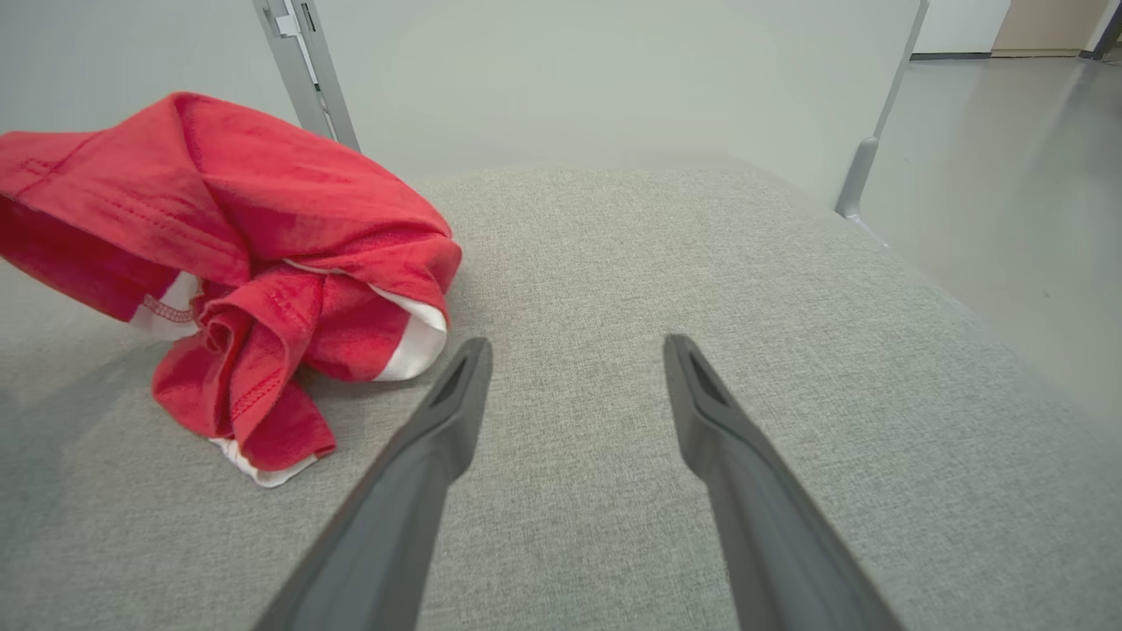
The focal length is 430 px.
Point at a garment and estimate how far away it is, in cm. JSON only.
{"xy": [219, 220], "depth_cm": 15.9}
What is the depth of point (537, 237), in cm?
31.1
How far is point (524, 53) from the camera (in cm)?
65.7
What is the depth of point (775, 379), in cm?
21.3
